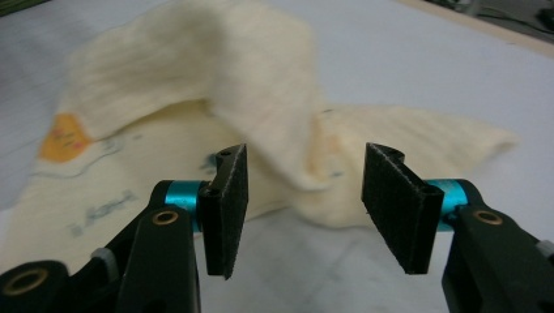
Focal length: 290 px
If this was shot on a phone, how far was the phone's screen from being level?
37 degrees
